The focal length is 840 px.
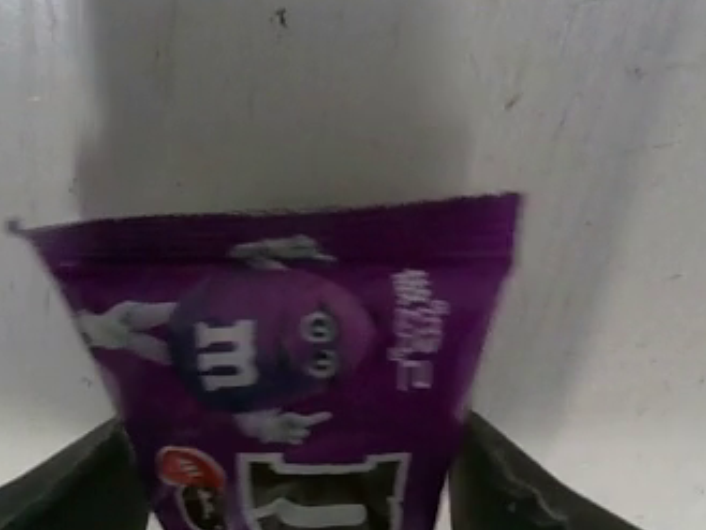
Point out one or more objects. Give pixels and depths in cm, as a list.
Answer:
- purple-and-dark snack [314,509]: 11.4 cm

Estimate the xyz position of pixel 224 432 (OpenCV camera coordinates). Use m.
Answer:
(-0.017, 0.022, 0.107)

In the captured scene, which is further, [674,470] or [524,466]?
[674,470]

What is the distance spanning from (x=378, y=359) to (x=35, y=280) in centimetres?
5.6

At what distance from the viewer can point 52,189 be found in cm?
11.5

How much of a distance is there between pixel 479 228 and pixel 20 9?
0.059 m

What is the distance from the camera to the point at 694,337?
0.131 metres

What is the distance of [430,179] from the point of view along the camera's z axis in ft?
0.373

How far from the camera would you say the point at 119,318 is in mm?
99

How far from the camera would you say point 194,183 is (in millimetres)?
114

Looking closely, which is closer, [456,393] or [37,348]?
[456,393]

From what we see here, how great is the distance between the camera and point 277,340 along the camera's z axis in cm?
9.9

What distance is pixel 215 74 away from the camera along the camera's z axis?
0.342 feet

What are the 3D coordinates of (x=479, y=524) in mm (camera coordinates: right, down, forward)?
(17, 35, 112)

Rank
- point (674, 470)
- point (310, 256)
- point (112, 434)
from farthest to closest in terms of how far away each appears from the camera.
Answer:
point (674, 470) > point (112, 434) > point (310, 256)

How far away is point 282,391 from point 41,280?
4.5 centimetres

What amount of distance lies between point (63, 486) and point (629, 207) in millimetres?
82

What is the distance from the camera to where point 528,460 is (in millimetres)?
113
